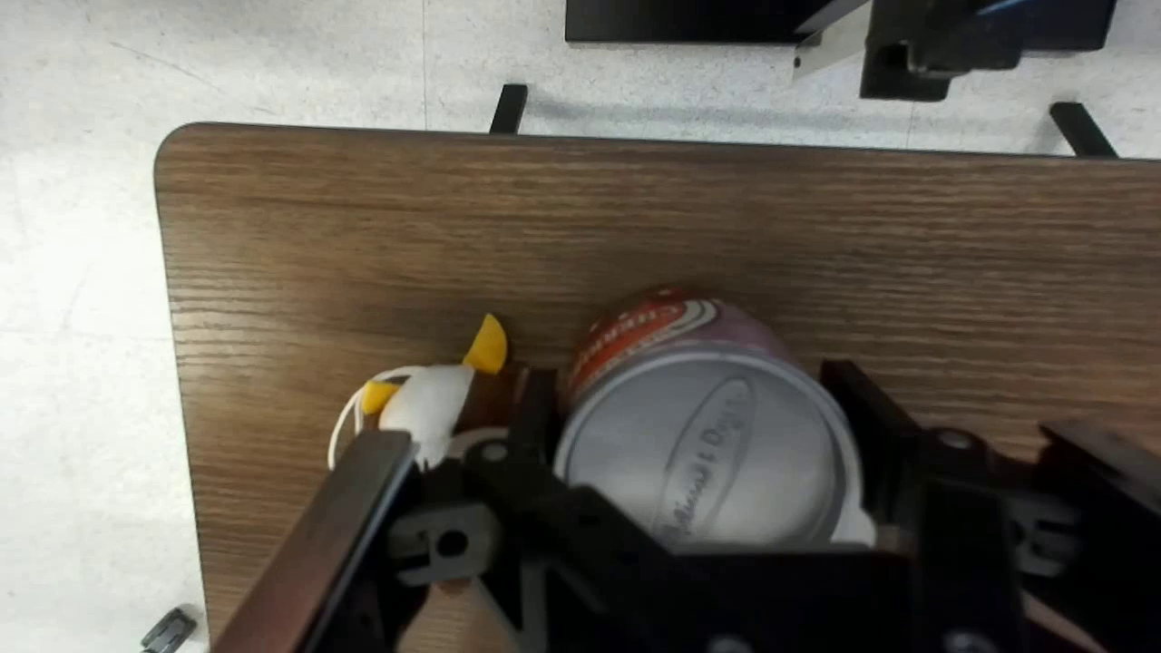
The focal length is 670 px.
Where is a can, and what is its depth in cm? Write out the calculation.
Location: (707, 438)
Edge pixels: (567, 421), (842, 415)
Size in pixels = sqrt((842 - 567)^2 + (421 - 415)^2) = 275 px
Actual size ≈ 5.6 cm
Depth = focal length * actual size / size in pixels = 670 * 5.6 / 275 = 13.6 cm
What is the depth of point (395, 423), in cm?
18.9
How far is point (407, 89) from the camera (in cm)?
89.1
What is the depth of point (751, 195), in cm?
18.7
